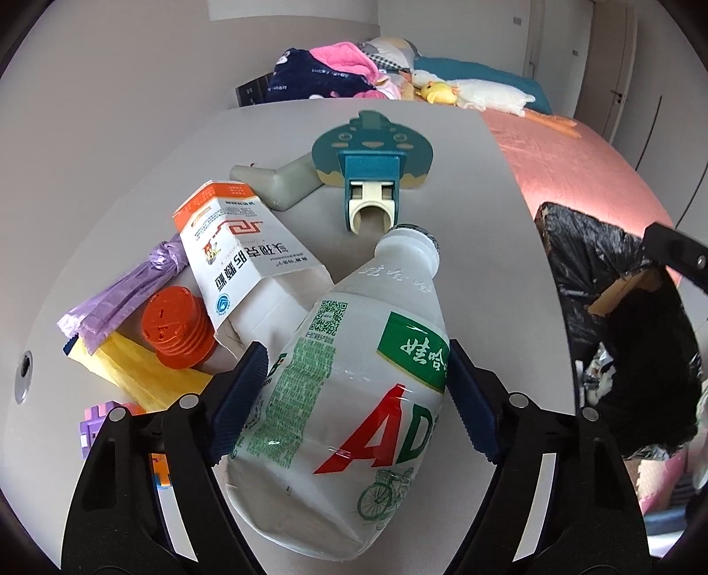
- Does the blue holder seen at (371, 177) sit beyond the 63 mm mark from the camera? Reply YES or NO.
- YES
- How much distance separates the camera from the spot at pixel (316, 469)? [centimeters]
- 6 cm
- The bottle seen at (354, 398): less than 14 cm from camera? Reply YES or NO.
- YES
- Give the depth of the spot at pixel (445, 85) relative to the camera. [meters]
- 1.15 m
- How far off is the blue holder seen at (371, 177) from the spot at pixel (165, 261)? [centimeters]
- 15 cm
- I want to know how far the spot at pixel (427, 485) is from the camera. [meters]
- 0.09 m
